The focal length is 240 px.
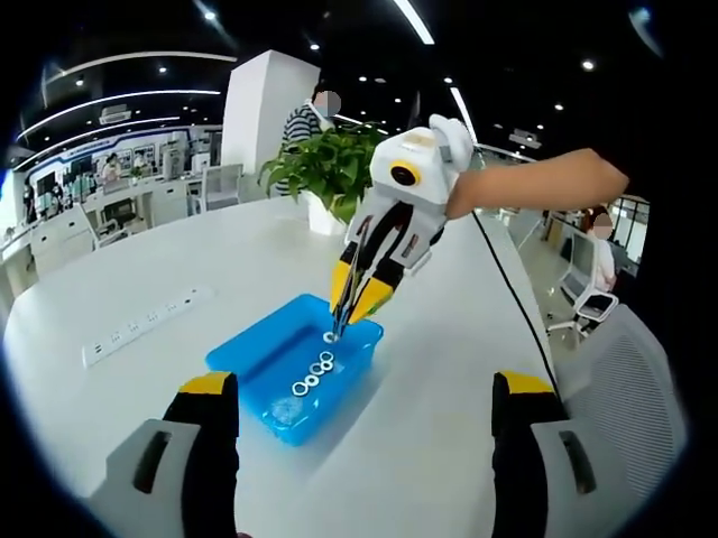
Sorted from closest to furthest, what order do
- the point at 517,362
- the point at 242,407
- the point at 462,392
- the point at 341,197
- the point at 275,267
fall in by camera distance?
the point at 242,407 → the point at 462,392 → the point at 517,362 → the point at 275,267 → the point at 341,197

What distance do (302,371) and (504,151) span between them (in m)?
6.297

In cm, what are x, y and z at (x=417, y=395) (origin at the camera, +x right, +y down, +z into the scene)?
(6.3, 14.6, 24.3)

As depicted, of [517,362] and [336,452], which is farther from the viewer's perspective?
[517,362]

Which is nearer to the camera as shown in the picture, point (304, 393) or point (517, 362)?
point (304, 393)

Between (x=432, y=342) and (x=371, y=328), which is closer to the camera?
(x=371, y=328)

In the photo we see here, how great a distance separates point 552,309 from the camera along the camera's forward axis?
1.906 metres

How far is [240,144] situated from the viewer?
262.8 centimetres

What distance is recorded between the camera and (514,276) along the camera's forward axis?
1.964 feet

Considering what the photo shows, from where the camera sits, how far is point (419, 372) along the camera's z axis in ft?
0.902

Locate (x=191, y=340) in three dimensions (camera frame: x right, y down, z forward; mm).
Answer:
(-239, 98, 255)

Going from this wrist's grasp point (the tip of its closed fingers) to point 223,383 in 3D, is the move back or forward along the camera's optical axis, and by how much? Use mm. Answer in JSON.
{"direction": "back", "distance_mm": 33}

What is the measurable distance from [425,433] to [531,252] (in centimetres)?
460.3

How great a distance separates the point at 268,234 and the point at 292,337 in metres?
0.444

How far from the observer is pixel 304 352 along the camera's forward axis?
0.282 metres

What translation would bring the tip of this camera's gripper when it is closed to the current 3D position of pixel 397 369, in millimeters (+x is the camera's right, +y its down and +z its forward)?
(39, 67, 163)

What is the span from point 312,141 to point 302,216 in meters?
0.322

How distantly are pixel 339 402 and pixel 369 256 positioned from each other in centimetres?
15.9

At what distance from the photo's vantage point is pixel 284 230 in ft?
2.297

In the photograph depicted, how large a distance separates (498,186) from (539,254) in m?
4.632

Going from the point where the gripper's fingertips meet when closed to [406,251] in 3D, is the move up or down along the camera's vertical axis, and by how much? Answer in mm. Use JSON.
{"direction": "up", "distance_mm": 75}

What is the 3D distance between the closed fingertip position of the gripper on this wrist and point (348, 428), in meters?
0.129

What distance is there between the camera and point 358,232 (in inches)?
8.92

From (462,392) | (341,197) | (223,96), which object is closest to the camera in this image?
(462,392)

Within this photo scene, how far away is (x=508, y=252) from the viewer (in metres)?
0.806

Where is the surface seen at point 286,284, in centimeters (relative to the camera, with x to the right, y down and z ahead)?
(-14.4, 2.7, 42.6)

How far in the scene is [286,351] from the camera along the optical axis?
278mm
